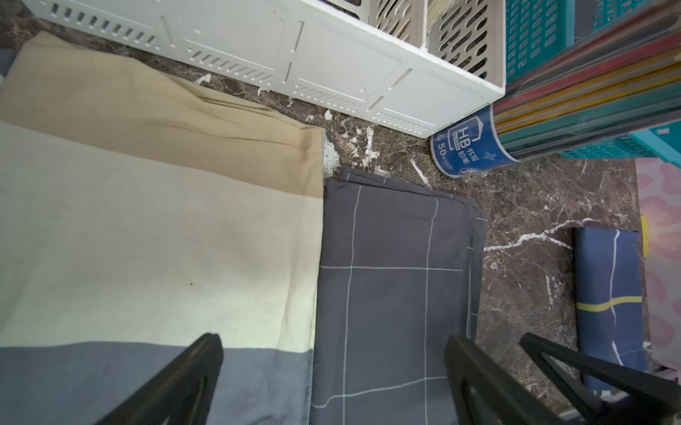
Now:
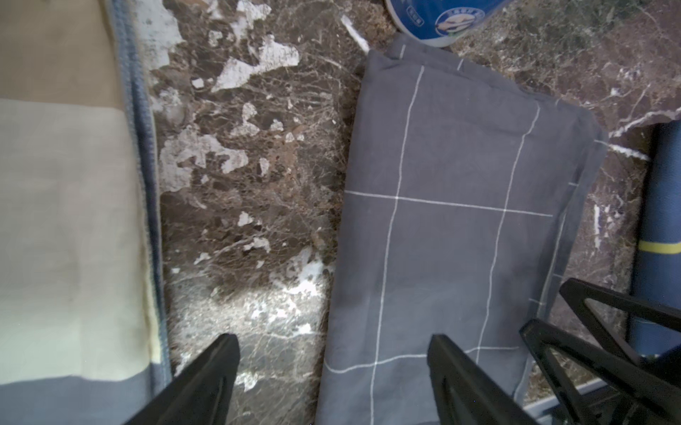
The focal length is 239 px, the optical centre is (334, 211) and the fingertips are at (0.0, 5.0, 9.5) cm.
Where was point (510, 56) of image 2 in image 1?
[491, 184]
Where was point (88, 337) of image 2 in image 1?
[289, 321]
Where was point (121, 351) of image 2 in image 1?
[304, 333]
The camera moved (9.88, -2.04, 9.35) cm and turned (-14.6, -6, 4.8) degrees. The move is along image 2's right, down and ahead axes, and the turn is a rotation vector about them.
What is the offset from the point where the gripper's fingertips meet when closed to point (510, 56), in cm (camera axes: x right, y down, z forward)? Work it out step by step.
Same point in image 1: (491, 184)
Lens distortion: small, but non-square pixels can throw off triangulation
Depth by eye ≈ 17.0 cm
Right of the camera ≈ 12.7 cm
Down from the camera ≈ -10.4 cm
Offset = (right, down, depth) − fingertips = (12.7, -10.4, 17.0) − (0.0, 5.0, 9.5) = (12.7, -15.4, 7.5) cm
Is that point where the fingertips would close? no
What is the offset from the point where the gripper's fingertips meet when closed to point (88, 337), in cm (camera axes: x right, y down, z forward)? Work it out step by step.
Same point in image 1: (289, 321)
Lens distortion: small
With the camera's turn undone = (289, 321) rotated by (14.6, 6, -4.8) degrees = (323, 255)
Disparity in x = 323 − 88 = 235 px
Pixels from centre = 323 − 334 = -11 px
Depth = (focal length × move right − pixels from centre × move ahead) / disparity = (239 × 9.88 − (-11) × 9.35) / 235 = (2361.32 − (-102.85)) / 235 = 2464.17 / 235 = 10.5 cm
Right of the camera ≈ -10.9 cm
Down from the camera ≈ 5.2 cm
Offset = (right, down, depth) − fingertips = (-10.9, 5.2, 10.5) − (0.0, 5.0, 9.5) = (-10.9, 0.2, 1.0) cm
Is that point where the fingertips would close? no
